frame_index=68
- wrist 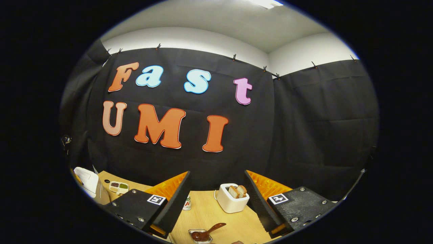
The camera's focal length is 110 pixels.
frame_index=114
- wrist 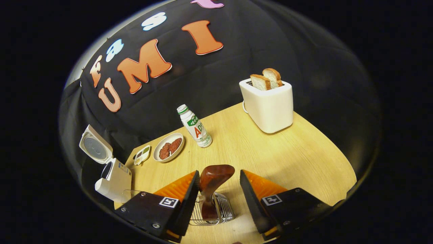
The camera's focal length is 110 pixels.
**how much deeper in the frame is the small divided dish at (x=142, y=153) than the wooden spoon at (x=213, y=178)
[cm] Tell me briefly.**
Roughly 46.8 cm farther from the camera.

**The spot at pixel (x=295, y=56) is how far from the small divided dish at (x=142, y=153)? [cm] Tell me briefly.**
approx 124.7 cm

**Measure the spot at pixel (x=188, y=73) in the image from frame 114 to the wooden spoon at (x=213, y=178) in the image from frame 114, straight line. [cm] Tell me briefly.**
Somewhere around 59.0 cm.

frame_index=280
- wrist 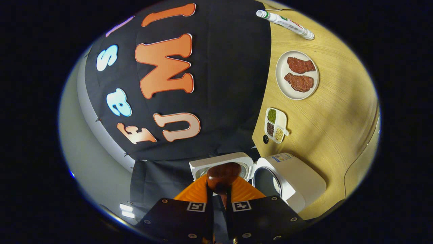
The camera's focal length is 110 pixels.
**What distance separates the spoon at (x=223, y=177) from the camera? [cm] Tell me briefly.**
Looks like 8.9 cm.

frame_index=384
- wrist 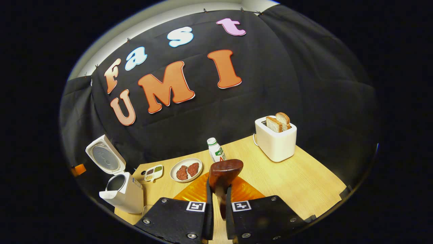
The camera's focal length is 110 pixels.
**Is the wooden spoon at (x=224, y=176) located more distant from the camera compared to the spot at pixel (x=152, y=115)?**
No.

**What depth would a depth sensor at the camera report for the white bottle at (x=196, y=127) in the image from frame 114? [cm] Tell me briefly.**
Roughly 35.6 cm from the viewpoint.

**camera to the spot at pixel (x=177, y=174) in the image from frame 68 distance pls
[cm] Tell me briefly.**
Depth: 66.9 cm.

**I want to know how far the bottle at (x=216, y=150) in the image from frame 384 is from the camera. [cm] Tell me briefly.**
Close to 41.7 cm.

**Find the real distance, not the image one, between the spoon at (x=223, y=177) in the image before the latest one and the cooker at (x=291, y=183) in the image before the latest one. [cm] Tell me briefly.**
Approximately 23.9 cm.

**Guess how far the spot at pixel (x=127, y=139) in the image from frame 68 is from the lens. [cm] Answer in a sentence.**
It's roughly 58.0 cm from the lens.

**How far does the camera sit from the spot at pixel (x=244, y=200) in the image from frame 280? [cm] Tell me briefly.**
Around 7.2 cm.

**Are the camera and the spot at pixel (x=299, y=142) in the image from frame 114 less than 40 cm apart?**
Yes.

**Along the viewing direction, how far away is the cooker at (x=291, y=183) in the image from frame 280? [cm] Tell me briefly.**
Roughly 19.0 cm.

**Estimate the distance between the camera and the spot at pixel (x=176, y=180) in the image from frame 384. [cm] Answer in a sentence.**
The spot at pixel (x=176, y=180) in the image from frame 384 sits about 46.0 cm away.

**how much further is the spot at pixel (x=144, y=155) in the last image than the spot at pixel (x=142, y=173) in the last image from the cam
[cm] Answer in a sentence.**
The gap is 23.6 cm.

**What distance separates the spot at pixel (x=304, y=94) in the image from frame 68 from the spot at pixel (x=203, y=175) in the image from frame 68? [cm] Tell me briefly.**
About 111.5 cm apart.

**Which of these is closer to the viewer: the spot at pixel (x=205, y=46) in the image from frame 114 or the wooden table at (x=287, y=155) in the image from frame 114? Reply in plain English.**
Going with the wooden table at (x=287, y=155) in the image from frame 114.

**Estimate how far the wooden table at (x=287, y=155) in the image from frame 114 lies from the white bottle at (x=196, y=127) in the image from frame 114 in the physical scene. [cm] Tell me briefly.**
Roughly 29.9 cm.

